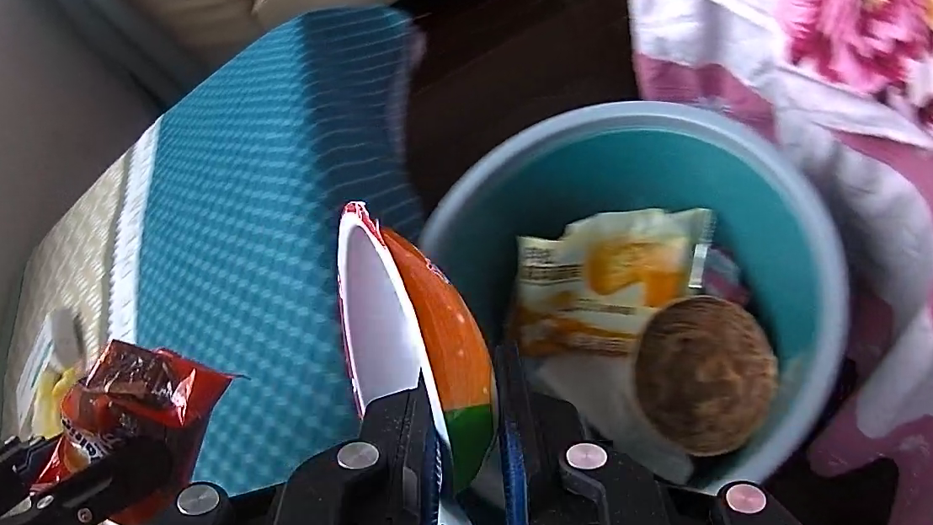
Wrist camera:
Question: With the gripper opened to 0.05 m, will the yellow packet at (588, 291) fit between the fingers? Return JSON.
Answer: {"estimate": false}

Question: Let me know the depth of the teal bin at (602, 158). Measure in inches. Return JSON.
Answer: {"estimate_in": 12.4}

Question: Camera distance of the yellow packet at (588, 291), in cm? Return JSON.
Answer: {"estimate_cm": 33.1}

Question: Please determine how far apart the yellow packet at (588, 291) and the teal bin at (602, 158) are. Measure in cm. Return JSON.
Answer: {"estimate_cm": 8.7}

